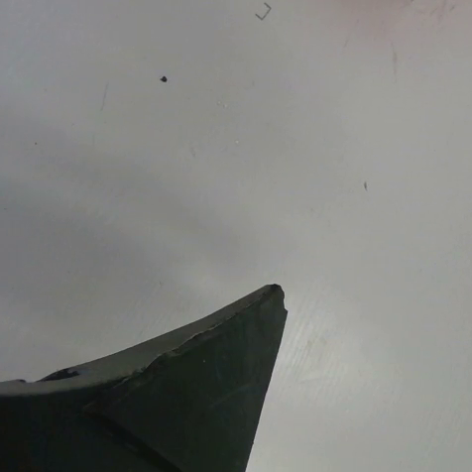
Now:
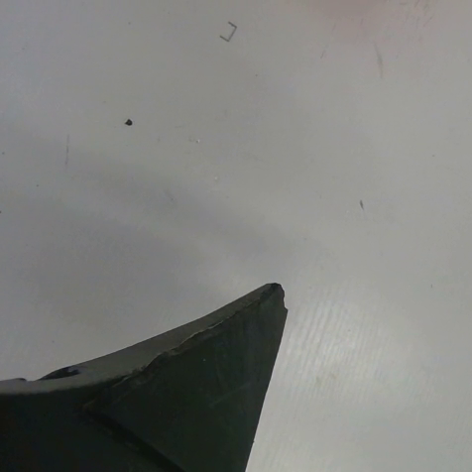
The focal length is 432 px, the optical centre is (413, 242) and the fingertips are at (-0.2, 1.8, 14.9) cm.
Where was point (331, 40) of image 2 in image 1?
[354, 33]
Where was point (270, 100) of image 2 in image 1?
[293, 79]
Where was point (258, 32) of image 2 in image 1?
[289, 16]
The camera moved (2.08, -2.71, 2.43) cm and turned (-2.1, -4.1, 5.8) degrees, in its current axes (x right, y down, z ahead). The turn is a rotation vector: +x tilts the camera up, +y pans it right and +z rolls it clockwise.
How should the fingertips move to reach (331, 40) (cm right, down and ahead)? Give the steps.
Same point in image 1: (354, 33)
Lens distortion: small
Without the rotation = (354, 33) rotated by (2.1, 4.1, -5.8) degrees = (363, 21)
Parallax in x = 363 − 331 = 32 px
Pixels from centre = 363 − 413 = -50 px
Depth = (focal length × move right − pixels from centre × move ahead) / parallax = (432 × 2.08 − (-50) × 2.43) / 32 = (898.56 − (-121.5)) / 32 = 1020.06 / 32 = 31.9 cm
Right of the camera ≈ -6.0 cm
Down from the camera ≈ -15.1 cm
From the fingertips = (right, down, depth) − fingertips = (-6.0, -15.1, 31.9) − (-0.2, 1.8, 14.9) = (-5.8, -16.9, 17.0) cm
Would the fingertips close on that exact spot? no
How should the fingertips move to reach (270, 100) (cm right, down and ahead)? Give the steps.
Same point in image 1: (293, 79)
Lens distortion: small
Without the rotation = (293, 79) rotated by (2.1, 4.1, -5.8) degrees = (308, 75)
Parallax in x = 308 − 270 = 38 px
Pixels from centre = 308 − 413 = -105 px
Depth = (focal length × move right − pixels from centre × move ahead) / parallax = (432 × 2.08 − (-105) × 2.43) / 38 = (898.56 − (-255.15)) / 38 = 1153.71 / 38 = 30.4 cm
Right of the camera = (x − centre x) × depth / focal length = (270 − 413) × 30.4 / 432 = -10.1 cm
Down from the camera = (y − centre y) × depth / focal length = (100 − 242) × 30.4 / 432 = -10.0 cm
From the fingertips = (right, down, depth) − fingertips = (-10.1, -10.0, 30.4) − (-0.2, 1.8, 14.9) = (-9.9, -11.8, 15.5) cm
Would the fingertips close on that exact spot? no
